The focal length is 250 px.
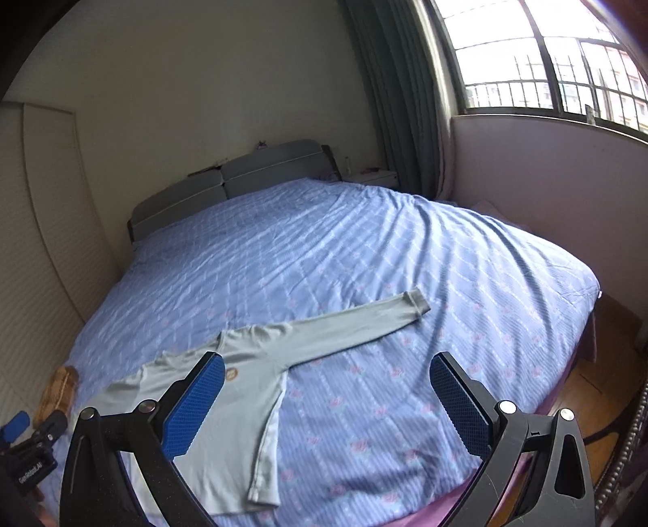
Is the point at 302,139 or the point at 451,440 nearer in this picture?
the point at 451,440

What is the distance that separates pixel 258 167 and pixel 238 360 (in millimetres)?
1780

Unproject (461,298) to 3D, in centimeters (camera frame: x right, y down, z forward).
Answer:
(25.8, 3.9, 43.1)

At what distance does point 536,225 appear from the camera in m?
1.018

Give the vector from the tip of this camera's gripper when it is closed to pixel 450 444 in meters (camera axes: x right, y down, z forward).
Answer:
(0.153, 0.172, 0.104)

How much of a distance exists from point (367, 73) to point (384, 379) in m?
2.547

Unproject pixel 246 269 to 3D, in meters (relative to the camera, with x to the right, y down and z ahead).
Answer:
(-0.244, -0.027, 0.722)

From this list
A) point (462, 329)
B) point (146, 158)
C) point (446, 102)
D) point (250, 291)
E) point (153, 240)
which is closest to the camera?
point (462, 329)

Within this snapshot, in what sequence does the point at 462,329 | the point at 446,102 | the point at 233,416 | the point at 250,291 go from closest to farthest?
the point at 233,416
the point at 462,329
the point at 250,291
the point at 446,102

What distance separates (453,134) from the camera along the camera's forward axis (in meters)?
1.358

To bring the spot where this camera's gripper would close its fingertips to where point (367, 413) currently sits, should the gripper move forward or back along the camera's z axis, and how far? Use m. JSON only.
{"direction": "forward", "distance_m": 0.183}

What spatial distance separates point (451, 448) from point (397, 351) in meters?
0.187

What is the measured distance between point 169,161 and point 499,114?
8.484 ft

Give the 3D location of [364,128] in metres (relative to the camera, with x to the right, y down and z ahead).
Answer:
(0.362, -1.495, 2.140)

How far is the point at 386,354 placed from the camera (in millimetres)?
390

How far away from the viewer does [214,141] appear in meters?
1.796

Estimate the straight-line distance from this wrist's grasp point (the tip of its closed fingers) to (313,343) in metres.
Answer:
0.318

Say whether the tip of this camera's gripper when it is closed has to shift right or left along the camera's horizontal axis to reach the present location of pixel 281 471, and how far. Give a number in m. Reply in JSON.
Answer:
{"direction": "left", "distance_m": 0.062}

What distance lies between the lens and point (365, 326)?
447 mm

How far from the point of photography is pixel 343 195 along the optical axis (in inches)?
52.22

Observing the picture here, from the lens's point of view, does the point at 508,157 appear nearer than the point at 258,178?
Yes

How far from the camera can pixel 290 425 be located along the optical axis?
0.314 meters

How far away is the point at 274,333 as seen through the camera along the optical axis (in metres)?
0.473

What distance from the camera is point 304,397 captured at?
0.350 m

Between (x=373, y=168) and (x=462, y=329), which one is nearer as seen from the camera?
(x=462, y=329)

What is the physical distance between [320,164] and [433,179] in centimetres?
91.3

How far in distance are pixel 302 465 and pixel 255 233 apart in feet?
3.012
